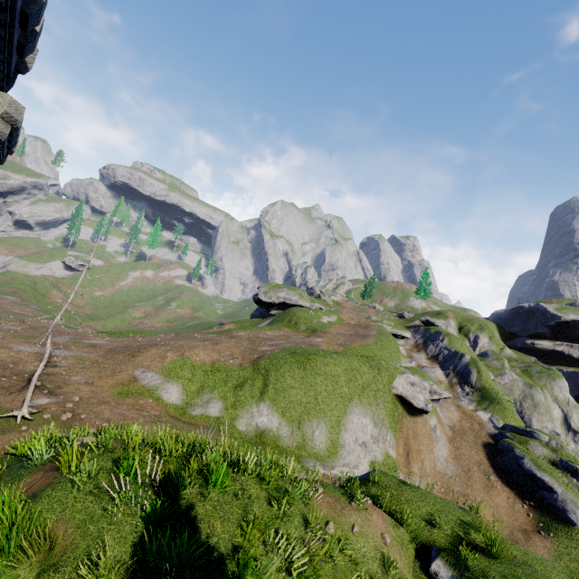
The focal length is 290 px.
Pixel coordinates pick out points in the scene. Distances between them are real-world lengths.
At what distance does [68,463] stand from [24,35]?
59.6 feet

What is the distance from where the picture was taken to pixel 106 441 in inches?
321

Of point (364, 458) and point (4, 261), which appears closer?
point (364, 458)

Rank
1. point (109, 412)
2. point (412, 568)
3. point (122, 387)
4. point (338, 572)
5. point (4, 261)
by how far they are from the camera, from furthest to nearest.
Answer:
point (4, 261) > point (122, 387) > point (109, 412) > point (412, 568) > point (338, 572)

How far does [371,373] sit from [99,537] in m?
20.7

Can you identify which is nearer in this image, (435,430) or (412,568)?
(412,568)

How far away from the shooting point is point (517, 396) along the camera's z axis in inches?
1513

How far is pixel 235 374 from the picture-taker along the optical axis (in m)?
22.4

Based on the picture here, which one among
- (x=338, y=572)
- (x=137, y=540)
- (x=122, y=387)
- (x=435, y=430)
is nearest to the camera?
(x=137, y=540)

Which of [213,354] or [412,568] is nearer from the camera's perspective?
[412,568]

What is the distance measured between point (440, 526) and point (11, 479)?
13.9m

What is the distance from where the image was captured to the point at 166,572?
5.75 metres

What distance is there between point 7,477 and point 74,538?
3.96 metres

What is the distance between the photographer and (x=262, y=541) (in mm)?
7047

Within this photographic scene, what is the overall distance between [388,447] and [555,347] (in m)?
43.2

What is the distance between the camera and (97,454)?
802cm

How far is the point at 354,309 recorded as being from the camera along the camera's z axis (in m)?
60.2

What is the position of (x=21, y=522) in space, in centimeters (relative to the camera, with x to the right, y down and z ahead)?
(-536, 465, 578)

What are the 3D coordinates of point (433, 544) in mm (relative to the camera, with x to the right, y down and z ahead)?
(5066, 8941, 10164)

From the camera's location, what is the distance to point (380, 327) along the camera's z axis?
4250cm

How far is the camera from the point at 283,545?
700 cm

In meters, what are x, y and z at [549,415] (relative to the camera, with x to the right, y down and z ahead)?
(31.84, 15.45, 35.44)

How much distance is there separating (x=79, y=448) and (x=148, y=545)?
3.40m
